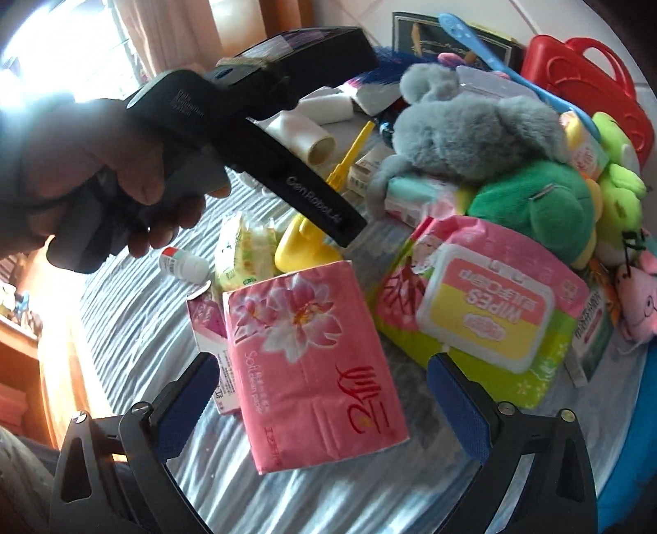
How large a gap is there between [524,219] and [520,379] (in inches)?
3.64

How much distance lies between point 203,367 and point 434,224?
0.14 meters

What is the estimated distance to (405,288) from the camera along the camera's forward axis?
5.76 inches

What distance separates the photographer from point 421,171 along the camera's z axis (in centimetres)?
17.2

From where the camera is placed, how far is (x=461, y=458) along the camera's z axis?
0.11 meters

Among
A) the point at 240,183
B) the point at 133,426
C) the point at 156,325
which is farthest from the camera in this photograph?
the point at 240,183

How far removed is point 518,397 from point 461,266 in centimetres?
9.0

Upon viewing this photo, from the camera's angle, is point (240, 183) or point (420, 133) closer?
point (420, 133)

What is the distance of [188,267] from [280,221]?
3.40 inches

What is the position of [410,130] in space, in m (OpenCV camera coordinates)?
(0.065, -0.114, 0.162)

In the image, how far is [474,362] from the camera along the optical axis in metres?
0.12

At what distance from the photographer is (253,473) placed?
0.385 ft

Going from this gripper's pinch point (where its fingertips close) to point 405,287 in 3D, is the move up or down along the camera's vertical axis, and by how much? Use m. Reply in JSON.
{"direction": "up", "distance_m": 0.032}

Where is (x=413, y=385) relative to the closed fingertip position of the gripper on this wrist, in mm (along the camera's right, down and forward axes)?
(52, 26, 6)

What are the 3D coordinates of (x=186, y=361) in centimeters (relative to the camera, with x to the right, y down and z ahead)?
(-9.8, 5.7, 15.5)

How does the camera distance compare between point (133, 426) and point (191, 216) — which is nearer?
point (133, 426)

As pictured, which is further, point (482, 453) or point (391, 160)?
point (391, 160)

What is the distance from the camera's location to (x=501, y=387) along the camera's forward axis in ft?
0.37

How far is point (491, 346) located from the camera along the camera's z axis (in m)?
0.12

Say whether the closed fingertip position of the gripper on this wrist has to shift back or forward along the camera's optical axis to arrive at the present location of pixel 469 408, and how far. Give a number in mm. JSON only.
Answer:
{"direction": "back", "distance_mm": 62}

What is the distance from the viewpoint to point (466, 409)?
0.07 m

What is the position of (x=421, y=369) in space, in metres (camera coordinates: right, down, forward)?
(0.058, 0.054, 0.140)

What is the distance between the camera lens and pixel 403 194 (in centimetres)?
17.8

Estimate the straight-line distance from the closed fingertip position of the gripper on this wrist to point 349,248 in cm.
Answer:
8.3

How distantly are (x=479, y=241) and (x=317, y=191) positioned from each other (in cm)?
9.3

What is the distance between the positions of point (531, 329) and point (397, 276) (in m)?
0.09

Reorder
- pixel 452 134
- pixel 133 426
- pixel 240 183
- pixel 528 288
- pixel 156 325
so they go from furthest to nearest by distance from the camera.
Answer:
pixel 240 183
pixel 156 325
pixel 452 134
pixel 528 288
pixel 133 426
